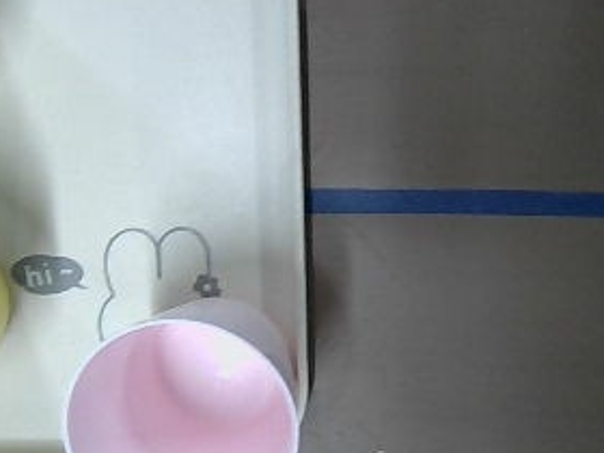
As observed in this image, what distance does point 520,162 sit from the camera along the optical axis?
15.43 inches

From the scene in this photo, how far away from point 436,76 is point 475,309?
9.4 centimetres

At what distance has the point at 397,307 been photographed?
0.405 meters

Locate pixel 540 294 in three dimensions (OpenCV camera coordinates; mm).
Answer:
(97, 27, 398)

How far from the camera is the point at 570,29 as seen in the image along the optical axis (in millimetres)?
383

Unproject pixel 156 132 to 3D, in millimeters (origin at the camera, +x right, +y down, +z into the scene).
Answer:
(-56, -36, 402)

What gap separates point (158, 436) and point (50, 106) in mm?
134

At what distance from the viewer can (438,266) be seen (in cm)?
40.1

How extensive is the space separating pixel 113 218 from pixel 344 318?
0.327ft

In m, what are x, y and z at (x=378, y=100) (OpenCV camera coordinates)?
(0.030, -0.049, 0.394)

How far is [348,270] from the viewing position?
1.327 feet

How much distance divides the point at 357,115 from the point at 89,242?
0.387 ft

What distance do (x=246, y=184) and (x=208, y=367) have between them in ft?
0.255

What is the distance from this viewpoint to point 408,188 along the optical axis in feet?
1.304

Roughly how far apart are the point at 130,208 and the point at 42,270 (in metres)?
0.044

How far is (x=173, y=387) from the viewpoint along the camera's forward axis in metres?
0.415

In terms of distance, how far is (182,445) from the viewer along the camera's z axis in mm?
394

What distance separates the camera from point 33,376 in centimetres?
42.1
